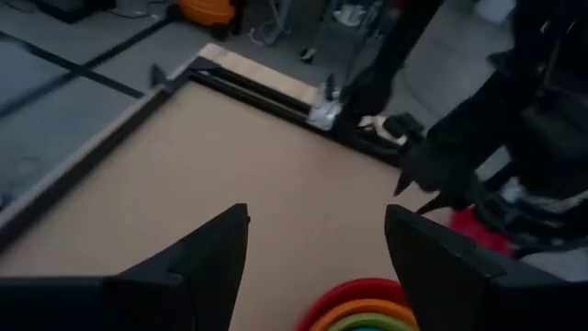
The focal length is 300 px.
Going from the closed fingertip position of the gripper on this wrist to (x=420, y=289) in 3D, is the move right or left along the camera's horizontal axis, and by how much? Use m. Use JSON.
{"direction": "right", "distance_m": 0.025}

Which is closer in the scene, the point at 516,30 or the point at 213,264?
the point at 213,264

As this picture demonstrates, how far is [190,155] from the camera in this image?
52.9 centimetres

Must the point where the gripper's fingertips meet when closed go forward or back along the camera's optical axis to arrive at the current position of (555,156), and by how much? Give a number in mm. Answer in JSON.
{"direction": "forward", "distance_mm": 131}

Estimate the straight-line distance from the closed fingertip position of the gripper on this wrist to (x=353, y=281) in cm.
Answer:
26.6

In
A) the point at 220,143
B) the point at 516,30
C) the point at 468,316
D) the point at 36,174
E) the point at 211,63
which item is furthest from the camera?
the point at 36,174

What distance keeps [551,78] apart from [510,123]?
48mm

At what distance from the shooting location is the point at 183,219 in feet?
1.466

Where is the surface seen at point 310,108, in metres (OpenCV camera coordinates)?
(0.033, -0.145, 0.712)

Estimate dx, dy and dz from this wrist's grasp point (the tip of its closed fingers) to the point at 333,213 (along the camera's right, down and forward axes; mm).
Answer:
(57, 63, 432)

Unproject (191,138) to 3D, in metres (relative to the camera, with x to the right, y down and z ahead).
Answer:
(-0.196, -0.057, 0.556)

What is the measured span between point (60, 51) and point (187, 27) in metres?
0.978

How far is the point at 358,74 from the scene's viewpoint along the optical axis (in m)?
0.601

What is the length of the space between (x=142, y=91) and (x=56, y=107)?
455mm

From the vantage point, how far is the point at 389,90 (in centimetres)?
57.3

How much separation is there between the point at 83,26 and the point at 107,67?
0.505 metres

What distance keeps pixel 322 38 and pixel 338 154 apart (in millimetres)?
2406

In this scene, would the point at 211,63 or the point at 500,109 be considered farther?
the point at 211,63

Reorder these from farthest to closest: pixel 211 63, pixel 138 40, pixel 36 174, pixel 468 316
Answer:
pixel 138 40 → pixel 36 174 → pixel 211 63 → pixel 468 316

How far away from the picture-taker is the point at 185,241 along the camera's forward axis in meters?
0.074

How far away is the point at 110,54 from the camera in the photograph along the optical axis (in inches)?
78.45

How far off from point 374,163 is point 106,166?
0.521 m

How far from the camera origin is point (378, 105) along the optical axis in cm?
59.5

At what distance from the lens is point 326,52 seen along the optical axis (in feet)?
9.282

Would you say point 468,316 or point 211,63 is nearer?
point 468,316

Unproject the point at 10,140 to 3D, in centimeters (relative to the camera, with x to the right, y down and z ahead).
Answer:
(-135.4, -13.5, 139.5)

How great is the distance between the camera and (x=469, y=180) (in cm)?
34.3
